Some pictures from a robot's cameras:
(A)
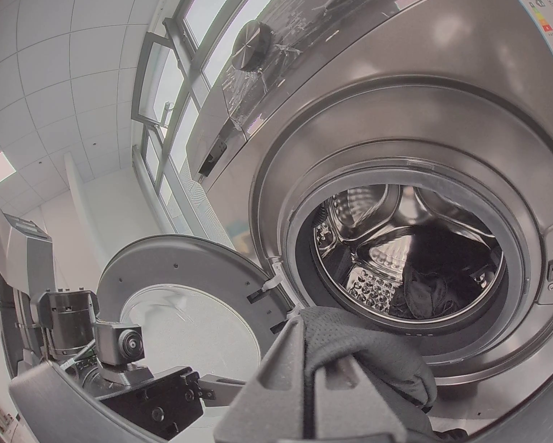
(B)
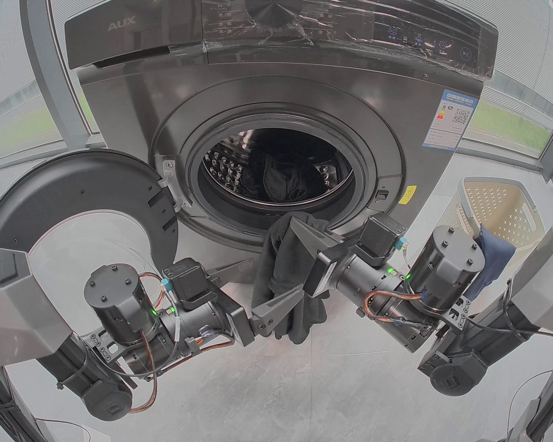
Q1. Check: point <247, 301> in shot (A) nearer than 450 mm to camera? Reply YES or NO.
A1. YES.

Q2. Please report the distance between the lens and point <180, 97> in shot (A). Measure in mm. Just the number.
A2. 1626

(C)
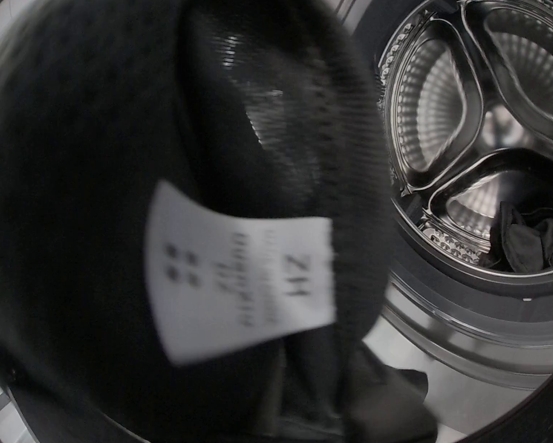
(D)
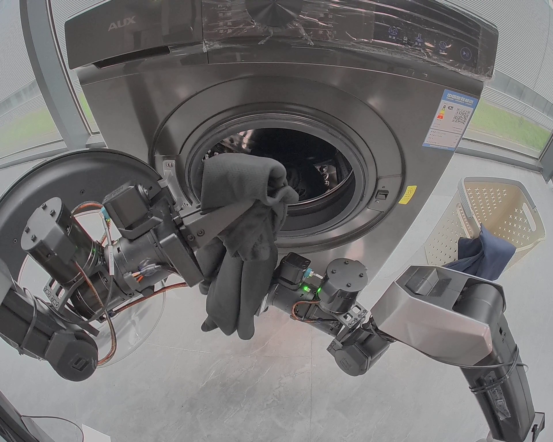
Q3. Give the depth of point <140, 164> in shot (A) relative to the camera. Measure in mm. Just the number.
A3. 3101

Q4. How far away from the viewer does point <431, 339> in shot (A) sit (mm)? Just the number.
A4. 216

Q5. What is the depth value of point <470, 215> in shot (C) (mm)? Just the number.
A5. 276

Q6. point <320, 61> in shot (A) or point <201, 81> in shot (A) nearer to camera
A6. point <320, 61> in shot (A)

